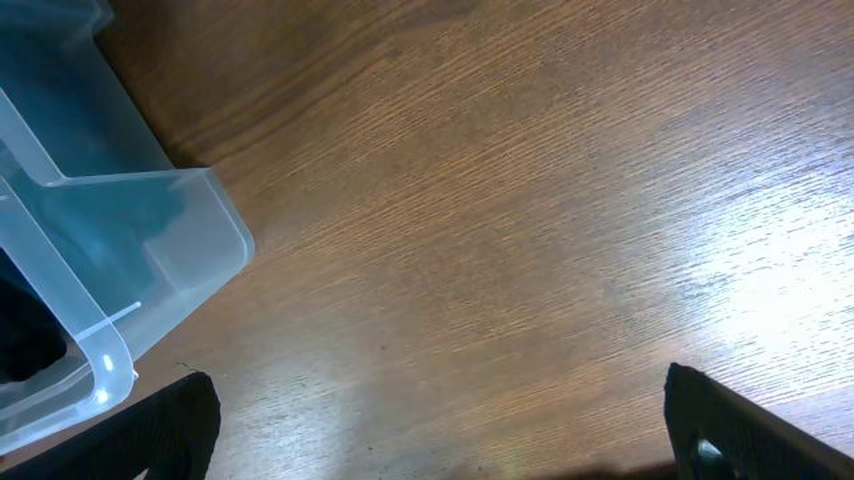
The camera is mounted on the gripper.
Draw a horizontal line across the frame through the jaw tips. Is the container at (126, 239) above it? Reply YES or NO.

YES

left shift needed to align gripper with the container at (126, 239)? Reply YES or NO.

YES

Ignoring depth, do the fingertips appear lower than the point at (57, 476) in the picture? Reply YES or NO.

NO

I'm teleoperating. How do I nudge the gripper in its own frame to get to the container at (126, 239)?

left by 6.6 in, down by 1.2 in and forward by 5.8 in

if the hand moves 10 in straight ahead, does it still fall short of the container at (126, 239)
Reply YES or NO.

NO

